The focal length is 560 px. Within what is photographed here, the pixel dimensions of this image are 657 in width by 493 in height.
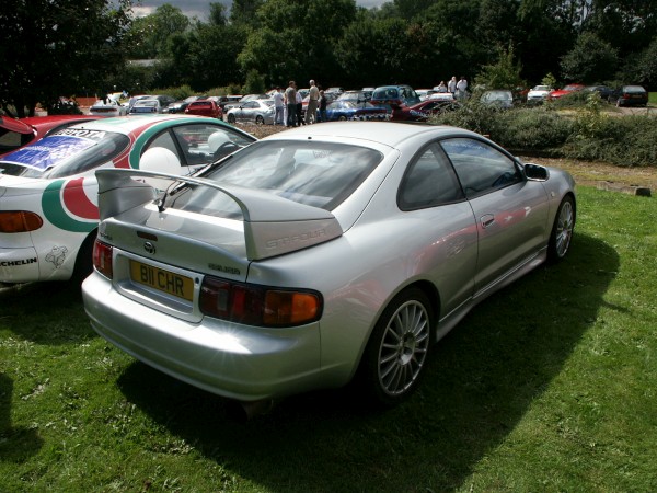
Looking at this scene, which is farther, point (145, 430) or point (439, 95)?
point (439, 95)

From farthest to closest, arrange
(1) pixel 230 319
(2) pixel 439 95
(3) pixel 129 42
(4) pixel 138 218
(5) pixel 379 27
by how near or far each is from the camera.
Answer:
1. (5) pixel 379 27
2. (2) pixel 439 95
3. (3) pixel 129 42
4. (4) pixel 138 218
5. (1) pixel 230 319

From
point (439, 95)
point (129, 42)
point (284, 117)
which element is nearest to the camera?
point (129, 42)

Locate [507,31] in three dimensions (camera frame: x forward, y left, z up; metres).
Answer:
(60.72, -19.46, 23.39)

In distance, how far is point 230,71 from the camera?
73.9 metres

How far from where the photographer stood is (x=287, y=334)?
97.7 inches

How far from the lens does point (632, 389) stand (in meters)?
3.22

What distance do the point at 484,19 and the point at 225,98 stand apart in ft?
111

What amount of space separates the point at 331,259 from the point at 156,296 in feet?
3.10

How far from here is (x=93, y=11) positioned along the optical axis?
10.2 metres

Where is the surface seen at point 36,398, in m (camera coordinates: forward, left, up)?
(3.23, 1.69, -0.88)

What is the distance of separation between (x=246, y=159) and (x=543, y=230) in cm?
253

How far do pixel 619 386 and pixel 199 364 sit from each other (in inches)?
94.6

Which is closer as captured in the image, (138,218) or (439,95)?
(138,218)

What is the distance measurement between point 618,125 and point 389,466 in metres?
13.0

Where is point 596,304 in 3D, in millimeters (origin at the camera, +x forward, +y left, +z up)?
(4312, -2067, -444)

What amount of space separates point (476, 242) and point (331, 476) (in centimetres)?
176

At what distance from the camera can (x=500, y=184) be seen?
4.15m

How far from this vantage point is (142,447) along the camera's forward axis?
9.18ft

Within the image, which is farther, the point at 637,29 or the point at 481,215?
the point at 637,29

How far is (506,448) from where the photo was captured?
9.04 ft

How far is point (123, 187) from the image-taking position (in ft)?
10.6

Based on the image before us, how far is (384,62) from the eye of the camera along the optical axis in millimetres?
59812
